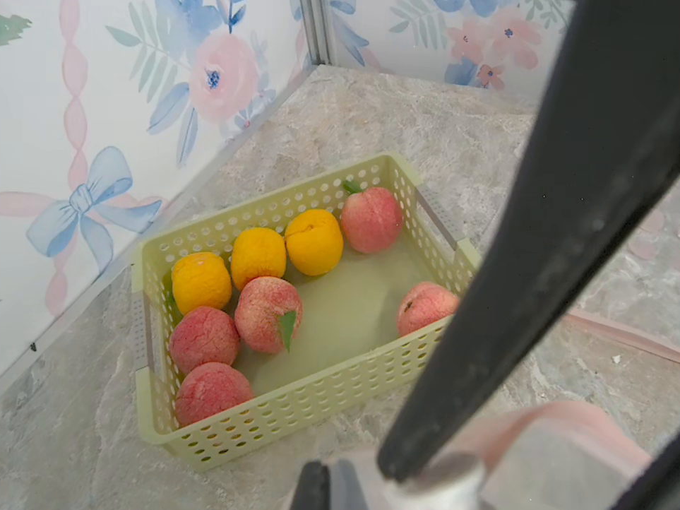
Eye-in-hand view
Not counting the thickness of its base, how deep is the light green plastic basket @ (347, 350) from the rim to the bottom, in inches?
3.1
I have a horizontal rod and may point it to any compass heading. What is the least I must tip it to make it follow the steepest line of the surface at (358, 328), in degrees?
1
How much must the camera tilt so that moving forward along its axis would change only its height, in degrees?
42
